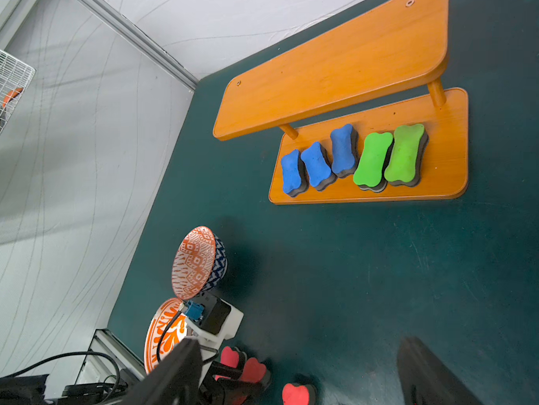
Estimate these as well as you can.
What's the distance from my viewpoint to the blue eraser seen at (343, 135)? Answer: The distance between the lens and the blue eraser seen at (343, 135) is 38.1 cm.
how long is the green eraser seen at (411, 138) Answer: A ruler laid along the green eraser seen at (411, 138) would read about 7.4 cm.
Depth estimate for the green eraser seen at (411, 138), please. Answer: The estimated depth of the green eraser seen at (411, 138) from the camera is 32.3 cm.
